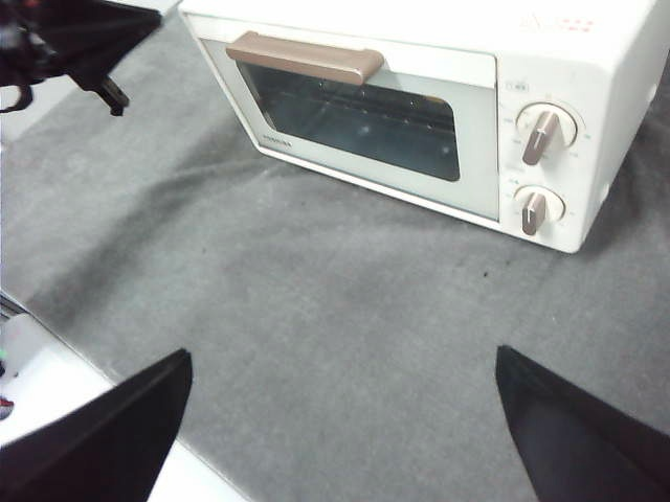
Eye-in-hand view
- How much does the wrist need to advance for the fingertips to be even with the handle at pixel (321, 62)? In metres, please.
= 0.256
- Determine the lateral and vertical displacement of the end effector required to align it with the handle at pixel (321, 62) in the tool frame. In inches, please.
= left 0.6, up 2.9
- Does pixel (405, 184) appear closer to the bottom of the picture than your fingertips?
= no
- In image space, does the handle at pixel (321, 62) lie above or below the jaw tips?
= above
